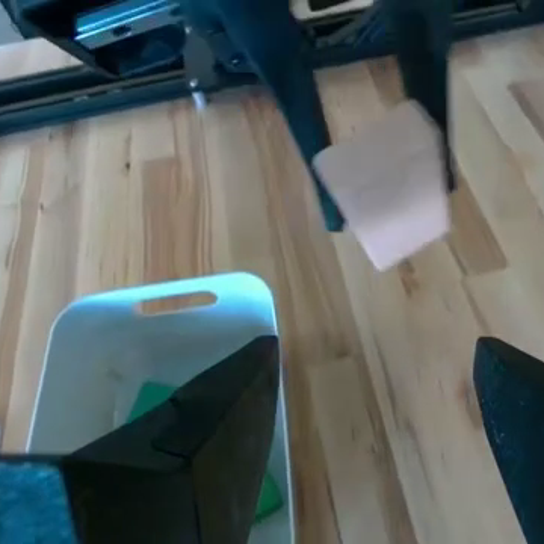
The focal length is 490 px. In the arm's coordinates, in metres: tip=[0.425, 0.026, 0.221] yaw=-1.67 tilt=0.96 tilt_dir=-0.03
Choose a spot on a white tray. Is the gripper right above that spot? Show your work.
White tray: at (117, 348)
Where the gripper would land: (395, 522)
Error right in the image ≈ -0.194 m
Error up in the image ≈ 0.112 m
Image right, in the arm's axes = (cos(yaw), sin(yaw)) = (cos(-1.67), sin(-1.67)) = (-0.099, -0.995)
Image up, in the arm's axes = (-sin(yaw), cos(yaw)) = (0.995, -0.099)
Move = error right · image right + error up · image up = -0.194 · (-0.099, -0.995) + 0.112 · (0.995, -0.099) = (0.131, 0.182) m
Goal = tip + move = (0.425, 0.026) + (0.131, 0.182) = (0.556, 0.208) m
Length of the move = √(0.131² + 0.182²) = 0.224 m
Lined up (within 0.02 m)? 0.224 ≥ 0.02, so no
